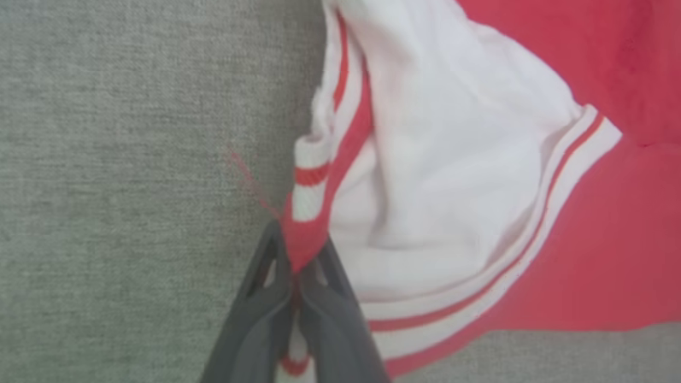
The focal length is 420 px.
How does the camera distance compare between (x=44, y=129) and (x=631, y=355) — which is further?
(x=631, y=355)

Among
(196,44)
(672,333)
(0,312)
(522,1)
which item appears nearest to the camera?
(0,312)

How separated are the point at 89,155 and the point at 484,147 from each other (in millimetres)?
122

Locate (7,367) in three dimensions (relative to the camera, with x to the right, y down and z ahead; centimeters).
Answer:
(-9.0, 4.7, 10.4)

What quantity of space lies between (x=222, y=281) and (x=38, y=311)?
1.98 inches

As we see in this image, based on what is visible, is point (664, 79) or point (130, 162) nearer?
point (130, 162)

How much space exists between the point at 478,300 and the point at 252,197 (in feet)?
0.276

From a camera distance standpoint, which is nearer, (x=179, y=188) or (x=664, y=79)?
(x=179, y=188)

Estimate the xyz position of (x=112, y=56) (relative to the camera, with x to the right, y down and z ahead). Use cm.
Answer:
(-6.8, -4.1, 12.2)

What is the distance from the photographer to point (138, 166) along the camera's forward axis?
0.121 m

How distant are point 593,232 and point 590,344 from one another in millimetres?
49

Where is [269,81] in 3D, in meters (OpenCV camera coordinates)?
(-0.024, -0.036, 0.138)

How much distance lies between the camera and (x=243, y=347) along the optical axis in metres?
0.067

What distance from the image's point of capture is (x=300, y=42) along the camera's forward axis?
0.473ft

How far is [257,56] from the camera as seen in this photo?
0.138m

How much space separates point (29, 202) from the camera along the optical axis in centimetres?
10.9

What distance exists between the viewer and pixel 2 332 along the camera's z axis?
0.342ft

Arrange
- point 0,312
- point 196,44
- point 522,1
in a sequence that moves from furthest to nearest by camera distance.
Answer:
point 522,1 > point 196,44 > point 0,312

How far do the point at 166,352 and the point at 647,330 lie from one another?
0.209 meters

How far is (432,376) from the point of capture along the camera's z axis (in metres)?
0.153

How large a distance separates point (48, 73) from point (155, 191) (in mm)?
45

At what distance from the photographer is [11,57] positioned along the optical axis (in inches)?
4.40

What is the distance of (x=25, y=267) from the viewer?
0.107 metres
